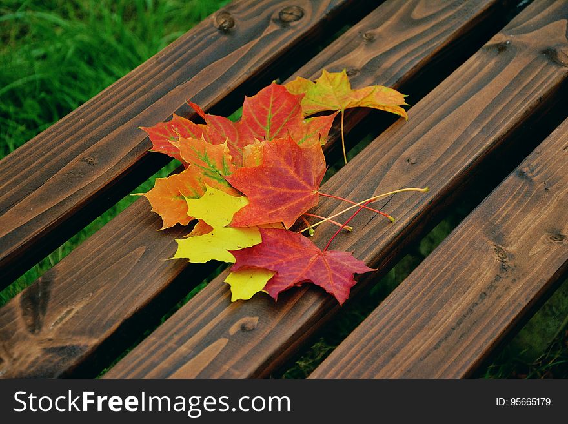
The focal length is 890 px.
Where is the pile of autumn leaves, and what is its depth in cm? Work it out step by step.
Pixel: (261, 183)
Edge pixels: (226, 280), (324, 71)
Size in pixels = √((324 − 226)² + (280 − 71)²) = 231 px
Real size ≈ 20.3 cm
Distance from the camera = focal length × real size / size in pixels = 890 × 20.3 / 231 = 78.2 cm
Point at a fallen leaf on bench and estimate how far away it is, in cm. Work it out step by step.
Pixel: (299, 263)
Edge pixels: (233, 252), (373, 270)
Size in pixels = √((373 − 233)² + (270 − 252)²) = 141 px
Real size ≈ 11.9 cm
Distance from the camera = focal length × real size / size in pixels = 890 × 11.9 / 141 = 75.1 cm
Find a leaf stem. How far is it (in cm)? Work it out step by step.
Pixel: (368, 201)
Edge pixels: (299, 231), (427, 187)
Size in pixels = √((427 − 299)² + (231 − 187)²) = 135 px
Real size ≈ 12.1 cm
Distance from the camera = focal length × real size / size in pixels = 890 × 12.1 / 135 = 79.8 cm
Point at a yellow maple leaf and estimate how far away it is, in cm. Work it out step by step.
Pixel: (219, 233)
Edge pixels: (197, 262), (234, 196)
Size in pixels = √((234 − 197)² + (262 − 196)²) = 76 px
Real size ≈ 6.6 cm
Distance from the camera = focal length × real size / size in pixels = 890 × 6.6 / 76 = 77.3 cm
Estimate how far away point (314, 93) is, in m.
0.877
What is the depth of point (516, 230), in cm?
79.3
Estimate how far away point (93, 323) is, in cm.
75.0
